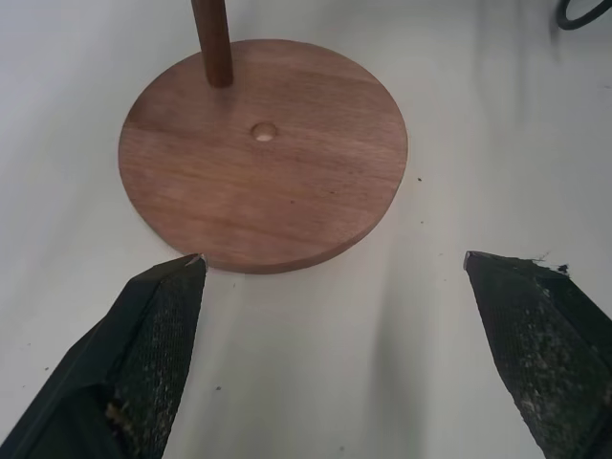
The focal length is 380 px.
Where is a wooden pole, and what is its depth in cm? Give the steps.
Position in the image: (222, 76)
Endpoints: (201, 44), (229, 40)
Size in pixels = √((229 − 201)² + (44 − 40)²) = 28 px
Real size ≈ 1.3 cm
Distance from the camera = focal length × real size ÷ size in pixels = 380 × 1.3 ÷ 28 = 17.6 cm
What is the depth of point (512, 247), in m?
0.172
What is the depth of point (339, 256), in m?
0.167
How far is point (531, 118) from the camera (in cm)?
20.8
